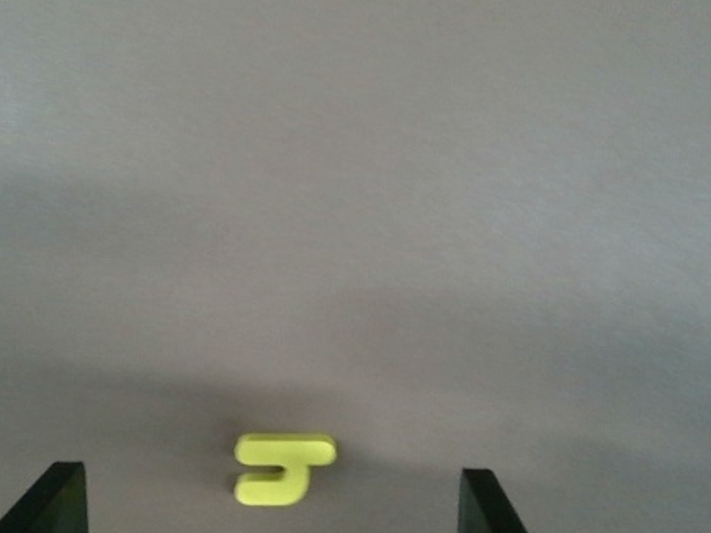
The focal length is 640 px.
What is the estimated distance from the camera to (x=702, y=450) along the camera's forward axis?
24.0cm

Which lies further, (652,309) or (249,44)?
(652,309)

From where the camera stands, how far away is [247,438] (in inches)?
8.65

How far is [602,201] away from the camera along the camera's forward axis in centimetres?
22.9

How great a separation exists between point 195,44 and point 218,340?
10.2 centimetres

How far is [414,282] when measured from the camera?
0.23 m

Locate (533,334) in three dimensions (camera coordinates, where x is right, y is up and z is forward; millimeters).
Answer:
(63, -24, 230)

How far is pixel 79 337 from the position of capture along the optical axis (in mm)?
215

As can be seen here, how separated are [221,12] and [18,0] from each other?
69 mm

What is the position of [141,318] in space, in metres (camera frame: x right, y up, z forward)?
(-0.075, -0.018, 0.217)

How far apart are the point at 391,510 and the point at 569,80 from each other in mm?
165

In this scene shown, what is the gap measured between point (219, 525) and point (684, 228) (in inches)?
7.76

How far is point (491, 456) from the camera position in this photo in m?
0.23

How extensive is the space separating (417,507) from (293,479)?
47 millimetres

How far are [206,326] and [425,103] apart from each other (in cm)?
10.8

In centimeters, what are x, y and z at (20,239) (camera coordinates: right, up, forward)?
(-11.6, 0.9, 21.1)

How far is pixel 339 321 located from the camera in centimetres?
22.3

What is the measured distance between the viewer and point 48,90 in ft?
0.68

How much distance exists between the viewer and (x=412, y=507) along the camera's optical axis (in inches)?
9.10
